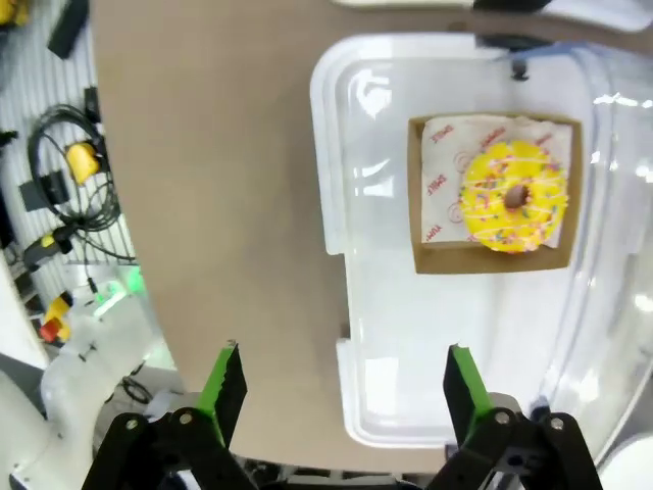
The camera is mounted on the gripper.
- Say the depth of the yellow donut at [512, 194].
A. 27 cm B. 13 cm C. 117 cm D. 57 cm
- A
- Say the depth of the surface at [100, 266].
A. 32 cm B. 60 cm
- B
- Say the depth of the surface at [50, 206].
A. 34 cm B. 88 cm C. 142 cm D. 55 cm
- D
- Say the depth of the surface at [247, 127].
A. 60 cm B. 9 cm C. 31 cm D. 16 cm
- C
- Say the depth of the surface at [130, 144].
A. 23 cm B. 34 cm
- B
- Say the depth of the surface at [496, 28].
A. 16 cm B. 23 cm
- B
